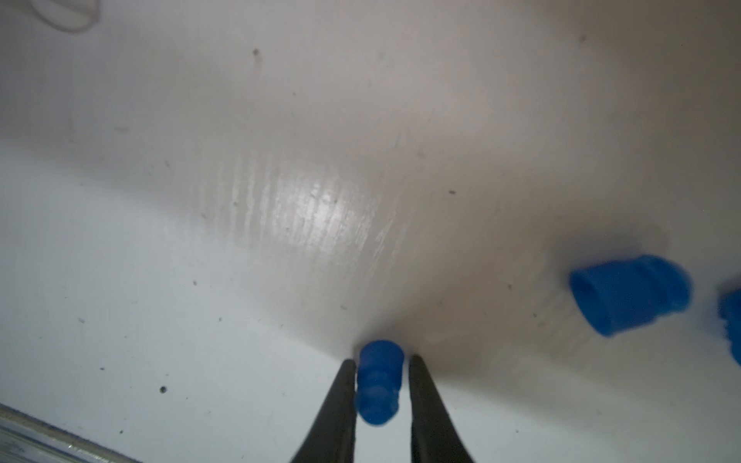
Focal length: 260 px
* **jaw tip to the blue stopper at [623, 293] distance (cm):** 7.6
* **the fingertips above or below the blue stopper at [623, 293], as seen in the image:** below
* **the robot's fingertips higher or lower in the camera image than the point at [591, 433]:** higher
